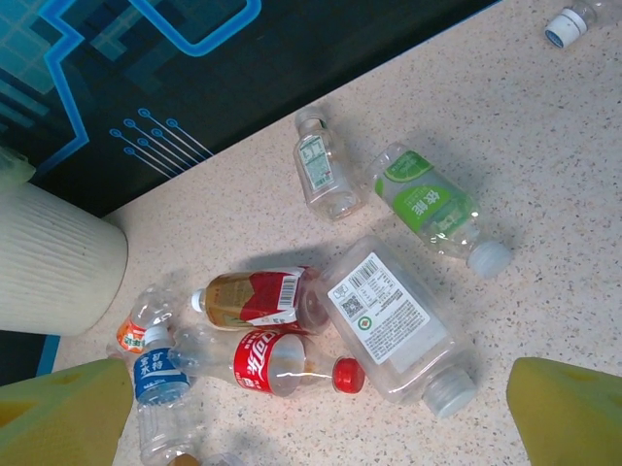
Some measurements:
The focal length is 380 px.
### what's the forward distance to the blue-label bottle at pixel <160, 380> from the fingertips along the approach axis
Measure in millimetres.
Looks like 254 millimetres.

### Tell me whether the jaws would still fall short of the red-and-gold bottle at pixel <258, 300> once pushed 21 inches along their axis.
no

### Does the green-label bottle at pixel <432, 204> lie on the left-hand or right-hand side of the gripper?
Right, I think.

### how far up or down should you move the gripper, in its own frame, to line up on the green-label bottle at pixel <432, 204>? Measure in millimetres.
Move 51 millimetres down.

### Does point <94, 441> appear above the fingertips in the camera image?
No.

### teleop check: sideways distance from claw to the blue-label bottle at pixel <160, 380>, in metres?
I'd say 0.180 metres to the left.

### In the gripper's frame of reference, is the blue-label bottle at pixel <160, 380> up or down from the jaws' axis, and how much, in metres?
Go 0.275 metres down.

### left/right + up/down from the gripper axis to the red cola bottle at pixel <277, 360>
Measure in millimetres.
Move the gripper 36 millimetres to the left and 194 millimetres down.

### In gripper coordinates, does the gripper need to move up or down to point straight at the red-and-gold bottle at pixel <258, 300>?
Move down.

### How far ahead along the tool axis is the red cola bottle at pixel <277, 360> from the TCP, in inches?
Something like 8.0 inches.

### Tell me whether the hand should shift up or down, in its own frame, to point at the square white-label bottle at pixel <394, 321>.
It's down in the gripper's frame.

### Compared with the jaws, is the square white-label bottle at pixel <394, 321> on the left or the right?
The answer is right.

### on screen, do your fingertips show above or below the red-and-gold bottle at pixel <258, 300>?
In the picture, the fingertips are below the red-and-gold bottle at pixel <258, 300>.

